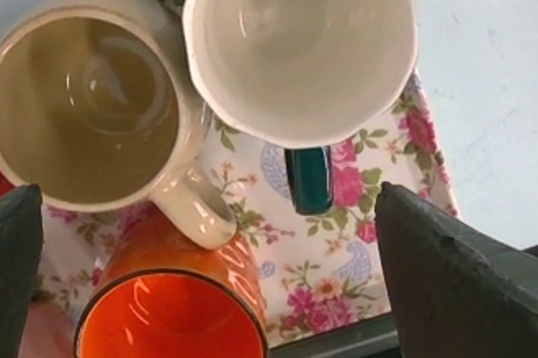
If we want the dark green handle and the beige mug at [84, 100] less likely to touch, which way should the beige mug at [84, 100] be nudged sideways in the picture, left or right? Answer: left
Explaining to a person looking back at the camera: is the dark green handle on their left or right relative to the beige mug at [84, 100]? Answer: left
